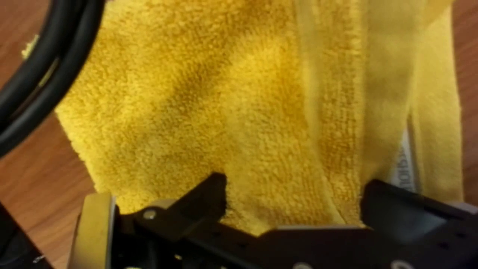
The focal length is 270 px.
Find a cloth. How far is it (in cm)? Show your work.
Location: (224, 112)
Opposite edges: (57, 117), (460, 117)
Size in the image = 460 − 57 = 403 px
Actual size ≈ 20.0 cm
Distance = focal length × actual size / size in the image = 270 × 20.0 / 403 = 13.4 cm
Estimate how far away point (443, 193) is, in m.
0.132
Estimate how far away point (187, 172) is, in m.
0.150
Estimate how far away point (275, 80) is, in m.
0.130
